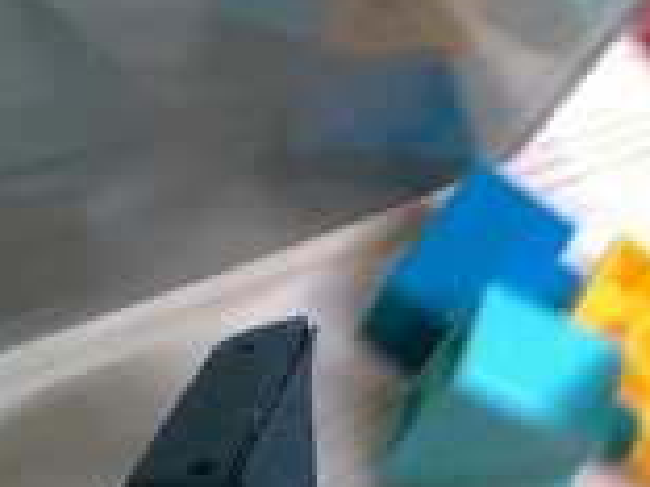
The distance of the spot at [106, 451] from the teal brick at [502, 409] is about 2.0 in.
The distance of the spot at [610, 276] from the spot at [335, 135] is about 2.1 in.
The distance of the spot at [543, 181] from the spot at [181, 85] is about 3.8 in.
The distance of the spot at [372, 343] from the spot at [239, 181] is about 1.4 in.
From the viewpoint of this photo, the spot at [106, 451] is 4.6 in away.
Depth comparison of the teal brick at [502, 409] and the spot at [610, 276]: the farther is the spot at [610, 276].
